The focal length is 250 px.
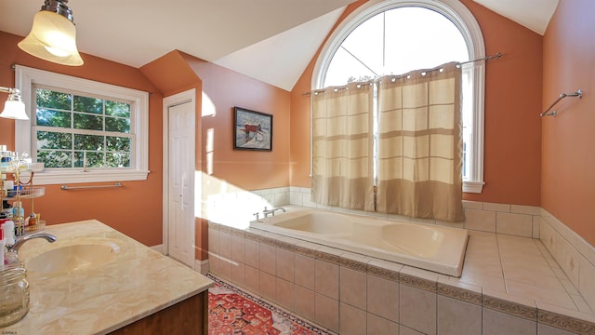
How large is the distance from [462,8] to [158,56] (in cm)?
309

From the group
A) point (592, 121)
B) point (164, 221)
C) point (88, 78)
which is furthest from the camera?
point (164, 221)

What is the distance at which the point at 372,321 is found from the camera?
161 centimetres

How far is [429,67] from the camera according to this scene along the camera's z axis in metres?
2.60

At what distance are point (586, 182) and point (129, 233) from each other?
3.78 metres

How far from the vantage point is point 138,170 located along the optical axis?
115 inches

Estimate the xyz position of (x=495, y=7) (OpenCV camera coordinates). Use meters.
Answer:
(1.76, -1.42, 2.25)

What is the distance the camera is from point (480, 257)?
1.81 m

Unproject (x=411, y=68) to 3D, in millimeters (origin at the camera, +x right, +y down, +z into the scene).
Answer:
(1235, -1074, 2729)

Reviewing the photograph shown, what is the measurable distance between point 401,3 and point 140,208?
379 centimetres

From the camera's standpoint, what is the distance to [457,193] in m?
2.40

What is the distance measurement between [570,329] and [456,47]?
95.8 inches

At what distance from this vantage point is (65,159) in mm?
2490

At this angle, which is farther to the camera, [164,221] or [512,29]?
[164,221]

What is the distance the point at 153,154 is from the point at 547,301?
3.58m

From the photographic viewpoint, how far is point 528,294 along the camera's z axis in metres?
1.29

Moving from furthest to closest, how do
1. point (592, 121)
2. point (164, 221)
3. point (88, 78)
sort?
point (164, 221) → point (88, 78) → point (592, 121)

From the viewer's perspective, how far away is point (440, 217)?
2473 mm

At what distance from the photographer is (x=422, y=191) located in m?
2.58

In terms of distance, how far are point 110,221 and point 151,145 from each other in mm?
936

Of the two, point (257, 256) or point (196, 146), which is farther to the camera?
point (196, 146)

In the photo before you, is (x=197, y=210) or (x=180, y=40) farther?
(x=197, y=210)

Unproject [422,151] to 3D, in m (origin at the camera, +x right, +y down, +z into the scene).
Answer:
(1.28, -0.17, 2.57)
